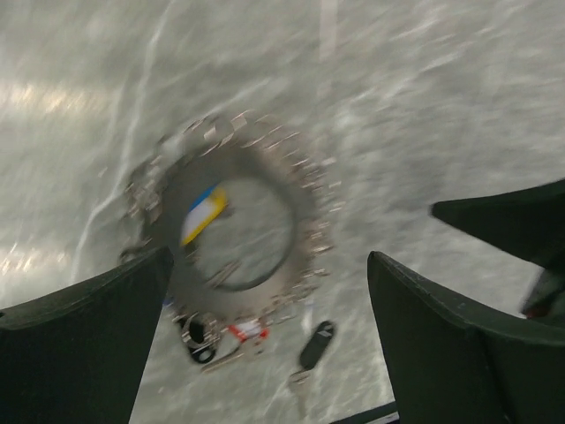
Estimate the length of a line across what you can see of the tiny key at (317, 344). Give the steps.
Real size: about 4.9 cm
Edge pixels: (302, 369), (331, 322)
Apparent size = sqrt((331 - 302)^2 + (369 - 322)^2) = 55 px
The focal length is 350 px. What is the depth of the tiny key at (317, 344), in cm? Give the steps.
Distance from the camera = focal length * real size / apparent size = 350 * 4.9 / 55 = 31.2 cm
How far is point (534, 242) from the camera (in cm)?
21.7
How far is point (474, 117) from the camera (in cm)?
34.5
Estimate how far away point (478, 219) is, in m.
0.234
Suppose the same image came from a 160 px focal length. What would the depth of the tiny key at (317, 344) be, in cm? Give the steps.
Distance from the camera = focal length * real size / apparent size = 160 * 4.9 / 55 = 14.3 cm
